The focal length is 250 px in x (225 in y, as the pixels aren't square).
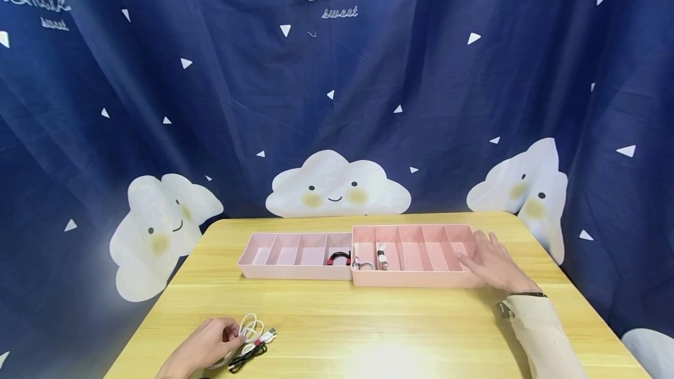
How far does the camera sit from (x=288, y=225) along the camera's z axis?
0.778m

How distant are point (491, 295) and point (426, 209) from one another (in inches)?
12.57

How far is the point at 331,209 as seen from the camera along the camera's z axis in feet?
2.659

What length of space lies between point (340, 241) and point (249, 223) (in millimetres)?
327

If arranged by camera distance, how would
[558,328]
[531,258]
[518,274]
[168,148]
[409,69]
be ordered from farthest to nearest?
[168,148] → [531,258] → [409,69] → [518,274] → [558,328]

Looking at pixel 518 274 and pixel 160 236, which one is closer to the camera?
pixel 518 274

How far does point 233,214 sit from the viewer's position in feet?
2.842

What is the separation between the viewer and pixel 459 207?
78.5 centimetres

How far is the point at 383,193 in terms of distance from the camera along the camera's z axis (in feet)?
2.536

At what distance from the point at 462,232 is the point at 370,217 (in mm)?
280

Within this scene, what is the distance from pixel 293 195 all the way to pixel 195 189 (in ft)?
1.099

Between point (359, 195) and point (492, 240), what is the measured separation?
1.237 feet

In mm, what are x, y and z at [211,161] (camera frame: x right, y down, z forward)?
(-380, -90, 733)

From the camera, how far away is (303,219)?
82.8 centimetres

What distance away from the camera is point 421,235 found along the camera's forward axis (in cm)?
69.0

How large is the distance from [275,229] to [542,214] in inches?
29.36

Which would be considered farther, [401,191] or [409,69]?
[401,191]

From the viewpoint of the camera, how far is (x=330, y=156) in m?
0.702

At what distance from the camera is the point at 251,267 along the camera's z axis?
25.21 inches

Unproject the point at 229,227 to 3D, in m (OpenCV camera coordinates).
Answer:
(-0.363, 0.141, 0.813)

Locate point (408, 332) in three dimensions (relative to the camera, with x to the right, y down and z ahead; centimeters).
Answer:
(14.0, 32.5, 50.3)

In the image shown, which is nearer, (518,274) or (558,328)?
(558,328)

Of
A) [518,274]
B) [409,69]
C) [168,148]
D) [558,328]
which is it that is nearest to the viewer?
[558,328]
